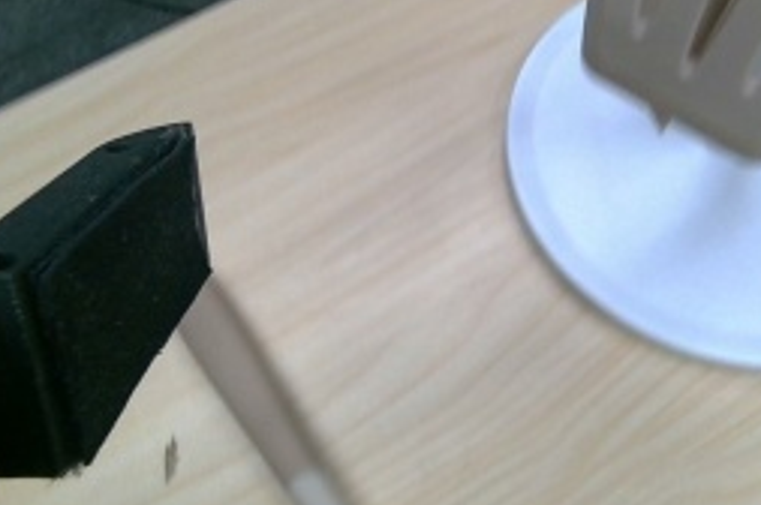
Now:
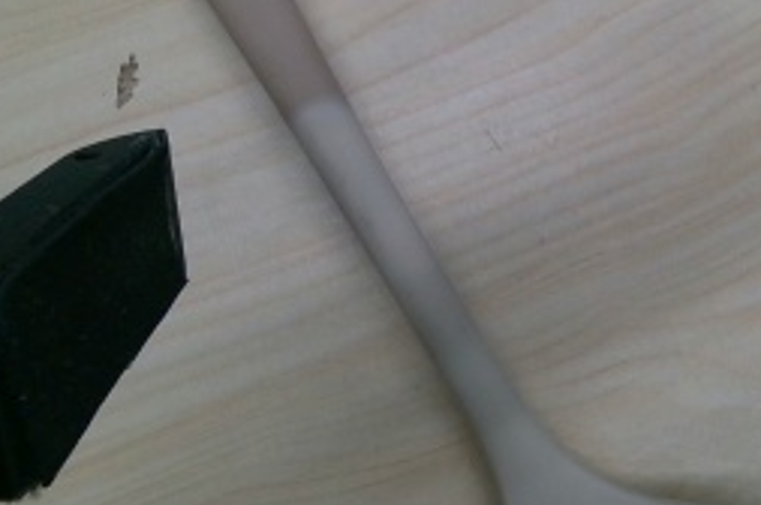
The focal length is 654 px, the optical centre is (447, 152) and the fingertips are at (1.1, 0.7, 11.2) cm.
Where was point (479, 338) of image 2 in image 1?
out of view
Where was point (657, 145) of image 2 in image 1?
[535, 458]
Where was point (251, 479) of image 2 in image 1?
out of view
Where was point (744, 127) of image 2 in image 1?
[590, 435]
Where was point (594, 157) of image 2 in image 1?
[494, 473]
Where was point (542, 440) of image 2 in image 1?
out of view
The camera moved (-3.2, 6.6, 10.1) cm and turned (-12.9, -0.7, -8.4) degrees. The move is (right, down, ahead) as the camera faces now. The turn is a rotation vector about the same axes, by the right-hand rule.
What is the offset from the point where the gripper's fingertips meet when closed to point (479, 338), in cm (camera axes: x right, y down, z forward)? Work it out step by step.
In image 1: out of view, so can't triangulate
Depth by eye: about 14.8 cm
Right of the camera = (x - centre x) * depth / focal length = (479 - 447) * 14.8 / 654 = 0.7 cm
Down from the camera = (y - centre y) * depth / focal length = (338 - 152) * 14.8 / 654 = 4.2 cm
Offset = (right, down, depth) - fingertips = (0.7, 4.2, 14.8) - (1.1, 0.7, 11.2) = (-0.4, 3.5, 3.6) cm
Between the fingers? no
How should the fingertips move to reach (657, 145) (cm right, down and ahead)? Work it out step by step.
In image 1: (535, 458)
Lens distortion: small
Without the rotation = (535, 458) rotated by (12.9, 0.7, 8.4) degrees = (504, 303)
Shift in y = 303 - 145 = 158 px
Pixels from centre = 303 - 152 = 151 px
Depth = (focal length * move down - pixels from centre * move ahead) / shift = (654 * 6.6 - 151 * 10.1) / 158 = (4316.4 - 1525.1) / 158 = 2791.3 / 158 = 17.7 cm
Right of the camera = (x - centre x) * depth / focal length = (657 - 447) * 17.7 / 654 = 5.7 cm
Down from the camera = (y - centre y) * depth / focal length = (145 - 152) * 17.7 / 654 = -0.2 cm
Offset = (right, down, depth) - fingertips = (5.7, -0.2, 17.7) - (1.1, 0.7, 11.2) = (4.6, -0.9, 6.5) cm
Between the fingers? no
